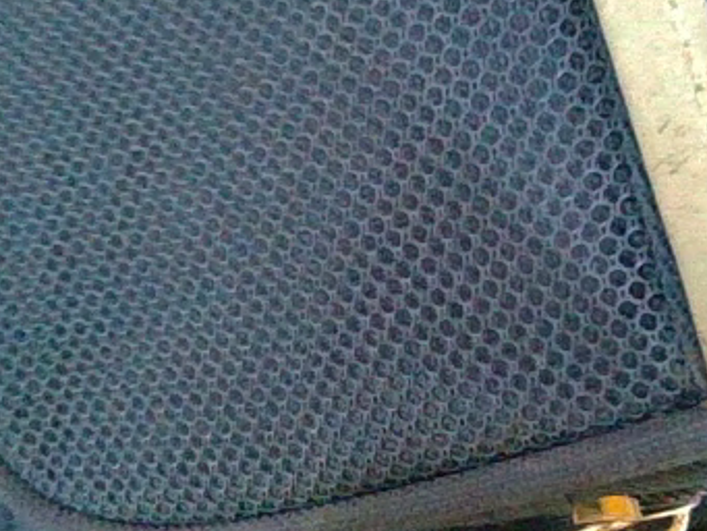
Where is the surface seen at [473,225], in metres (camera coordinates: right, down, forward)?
(0.012, -0.004, 0.082)

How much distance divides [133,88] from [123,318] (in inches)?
1.06

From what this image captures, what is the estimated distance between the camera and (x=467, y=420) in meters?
0.082

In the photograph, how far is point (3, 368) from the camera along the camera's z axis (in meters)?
0.108

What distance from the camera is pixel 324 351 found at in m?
0.090

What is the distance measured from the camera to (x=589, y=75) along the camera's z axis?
0.077 m

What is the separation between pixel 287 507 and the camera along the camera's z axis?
91mm

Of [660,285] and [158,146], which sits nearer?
[660,285]

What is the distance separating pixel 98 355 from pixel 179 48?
38 millimetres

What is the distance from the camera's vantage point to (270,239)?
0.301 feet

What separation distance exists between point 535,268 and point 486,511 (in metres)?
0.025

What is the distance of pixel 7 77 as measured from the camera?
0.347ft

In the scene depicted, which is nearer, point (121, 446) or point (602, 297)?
point (602, 297)

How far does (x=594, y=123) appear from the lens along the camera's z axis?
0.077 metres

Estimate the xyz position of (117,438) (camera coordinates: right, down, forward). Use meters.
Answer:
(-0.028, 0.020, 0.100)

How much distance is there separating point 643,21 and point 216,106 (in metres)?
0.047

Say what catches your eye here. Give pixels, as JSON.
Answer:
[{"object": "metal pull ring", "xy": [627, 519]}]
